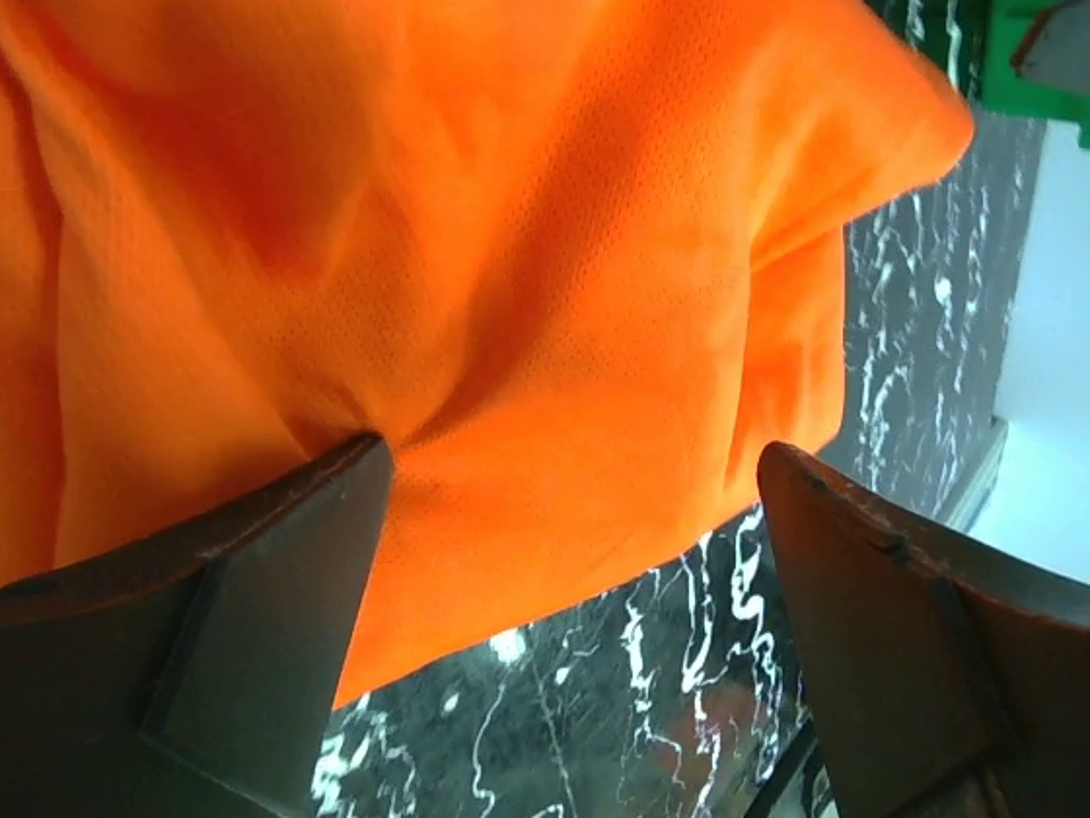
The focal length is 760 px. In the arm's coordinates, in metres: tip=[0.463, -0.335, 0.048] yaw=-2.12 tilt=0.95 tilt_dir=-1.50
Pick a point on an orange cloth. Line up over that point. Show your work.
Orange cloth: pixel (483, 174)
Where the gripper would land: (536, 443)
Offset right in the image: about -0.010 m
Offset up in the image: about 0.054 m
Image right, in the arm's axes = (cos(yaw), sin(yaw)) = (cos(-2.12), sin(-2.12)) = (-0.522, -0.853)
Image up, in the arm's axes = (-sin(yaw), cos(yaw)) = (0.853, -0.522)
Move = offset right * image right + offset up * image up = -0.010 * (-0.522, -0.853) + 0.054 * (0.853, -0.522) = (0.051, -0.020) m
Target = tip + move = (0.463, -0.335) + (0.051, -0.020) = (0.514, -0.355) m
Length of the move = sqrt(0.051^2 + (-0.020)^2) = 0.055 m
Lined up before the move (within 0.02 m)? 0.055 >= 0.02, so no
